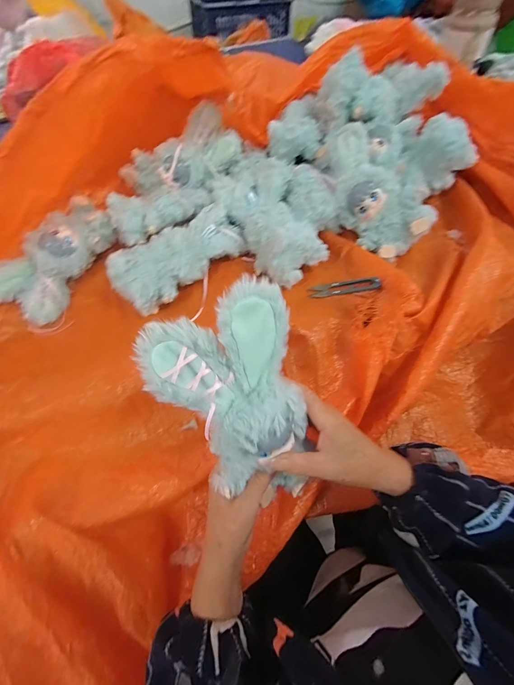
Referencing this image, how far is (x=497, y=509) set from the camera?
278 millimetres

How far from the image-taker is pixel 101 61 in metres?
0.378

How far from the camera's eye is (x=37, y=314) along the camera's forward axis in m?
0.450

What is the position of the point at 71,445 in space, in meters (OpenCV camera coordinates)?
(-0.248, 0.137, 0.396)

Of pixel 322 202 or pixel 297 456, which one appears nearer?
pixel 297 456

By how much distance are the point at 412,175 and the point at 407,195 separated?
95 millimetres

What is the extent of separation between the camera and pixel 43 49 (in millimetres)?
745

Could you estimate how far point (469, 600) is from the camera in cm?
21.6

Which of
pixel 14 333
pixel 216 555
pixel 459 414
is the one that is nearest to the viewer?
pixel 216 555

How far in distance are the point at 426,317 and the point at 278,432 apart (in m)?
0.302

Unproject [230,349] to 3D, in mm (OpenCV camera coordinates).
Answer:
(-22, 5, 238)

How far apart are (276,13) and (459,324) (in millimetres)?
2018

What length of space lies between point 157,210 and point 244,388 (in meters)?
0.387

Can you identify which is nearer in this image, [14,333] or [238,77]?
[14,333]

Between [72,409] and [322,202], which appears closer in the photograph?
[72,409]

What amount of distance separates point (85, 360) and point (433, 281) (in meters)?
0.517

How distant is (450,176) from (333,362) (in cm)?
39.5

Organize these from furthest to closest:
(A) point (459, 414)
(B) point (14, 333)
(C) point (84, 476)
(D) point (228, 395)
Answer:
(A) point (459, 414) > (B) point (14, 333) > (C) point (84, 476) > (D) point (228, 395)

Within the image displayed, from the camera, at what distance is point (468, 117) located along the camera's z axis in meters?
0.550

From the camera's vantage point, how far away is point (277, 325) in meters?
0.238

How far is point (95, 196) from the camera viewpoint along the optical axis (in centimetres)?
55.4

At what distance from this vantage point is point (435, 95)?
1.701ft

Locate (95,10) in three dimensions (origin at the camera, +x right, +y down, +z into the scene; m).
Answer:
(-0.802, -1.649, 1.474)
